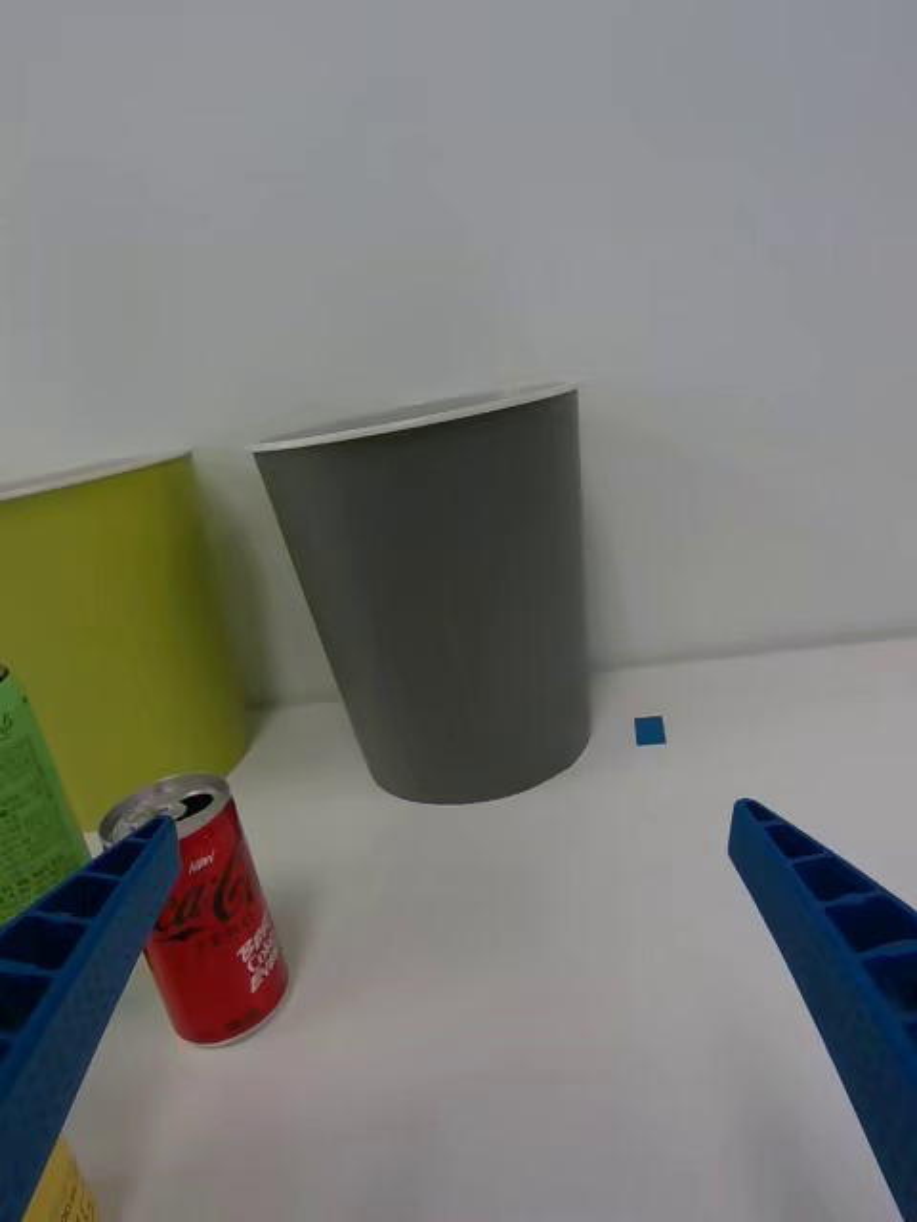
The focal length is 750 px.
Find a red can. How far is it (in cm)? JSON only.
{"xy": [214, 957], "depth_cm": 29.2}
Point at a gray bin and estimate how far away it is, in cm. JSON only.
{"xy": [444, 583], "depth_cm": 40.4}
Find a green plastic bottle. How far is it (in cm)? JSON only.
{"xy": [39, 837], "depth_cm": 32.5}
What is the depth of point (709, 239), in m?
0.497
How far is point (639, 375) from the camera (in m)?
0.533
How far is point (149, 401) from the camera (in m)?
0.574
